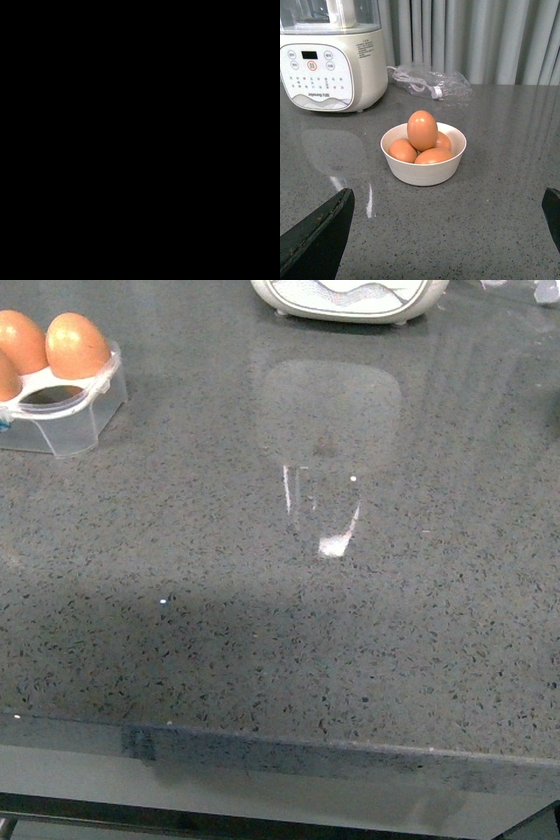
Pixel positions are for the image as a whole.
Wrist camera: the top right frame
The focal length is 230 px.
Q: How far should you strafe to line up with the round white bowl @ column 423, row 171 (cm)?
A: left: 1 cm
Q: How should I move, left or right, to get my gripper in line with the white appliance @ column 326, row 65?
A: left
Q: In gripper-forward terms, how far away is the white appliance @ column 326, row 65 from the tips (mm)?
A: 374 mm
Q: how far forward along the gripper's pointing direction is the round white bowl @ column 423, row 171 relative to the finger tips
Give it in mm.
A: 154 mm
